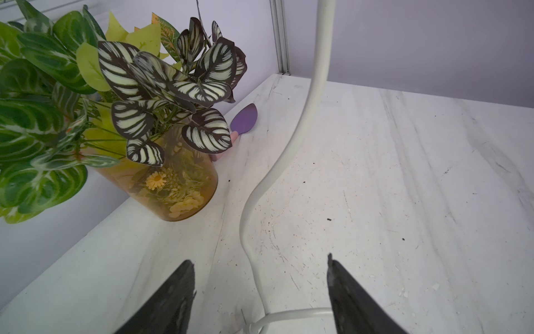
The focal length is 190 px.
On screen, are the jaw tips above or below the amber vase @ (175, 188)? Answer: Below.
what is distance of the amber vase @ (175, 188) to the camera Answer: 30.5 centimetres.
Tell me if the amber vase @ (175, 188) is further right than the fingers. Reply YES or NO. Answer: NO.
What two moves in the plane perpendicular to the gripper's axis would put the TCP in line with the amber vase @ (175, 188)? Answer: Left: 14.2 centimetres / down: 8.2 centimetres.
